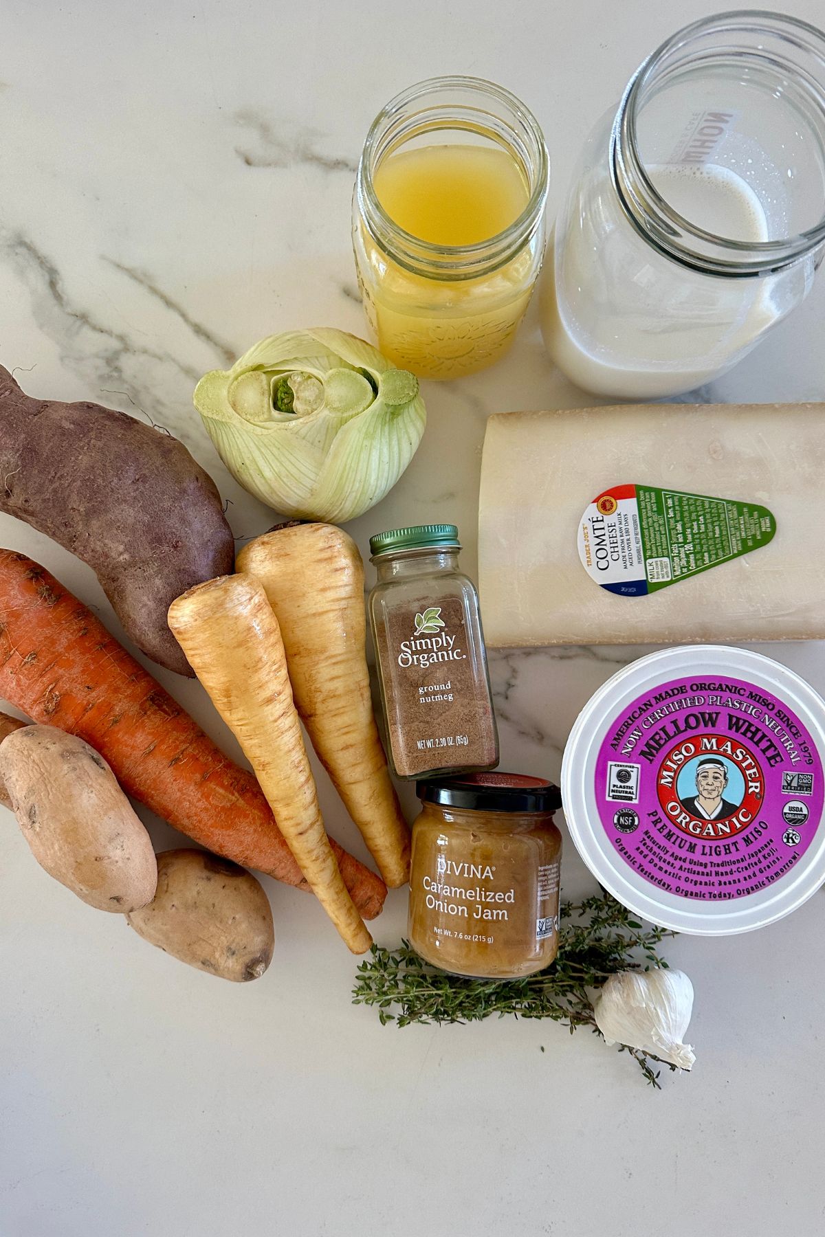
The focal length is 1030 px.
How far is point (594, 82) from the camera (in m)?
0.49
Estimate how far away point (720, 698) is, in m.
0.42
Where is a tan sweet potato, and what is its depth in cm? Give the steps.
Pixel: (208, 915)
Edges: (157, 876), (270, 961)
Span in the image = √((270 − 157)² + (961 − 876)²) = 141 px
Physical span ≈ 6.2 cm
Depth = focal length × physical span / span in the image = 1030 × 6.2 / 141 = 45.3 cm
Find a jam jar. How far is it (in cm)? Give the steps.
Pixel: (485, 876)
Edges: (485, 977), (487, 774)
Span in the image = √((487 − 485)² + (977 − 774)²) = 203 px
Physical span ≈ 8.3 cm
Depth = focal length × physical span / span in the image = 1030 × 8.3 / 203 = 42.1 cm
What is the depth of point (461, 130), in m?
0.43
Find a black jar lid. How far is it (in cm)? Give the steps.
Pixel: (491, 792)
Edges: (416, 789), (560, 796)
Span in the image = √((560 − 416)² + (796 − 789)²) = 144 px
Physical span ≈ 5.9 cm
Depth = focal length × physical span / span in the image = 1030 × 5.9 / 144 = 42.2 cm
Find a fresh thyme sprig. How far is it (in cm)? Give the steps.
Pixel: (531, 995)
Edges: (353, 1000), (665, 960)
Span in the image = √((665 − 353)² + (1000 − 960)²) = 315 px
Physical span ≈ 14.1 cm
Depth = focal length × physical span / span in the image = 1030 × 14.1 / 315 = 46.1 cm
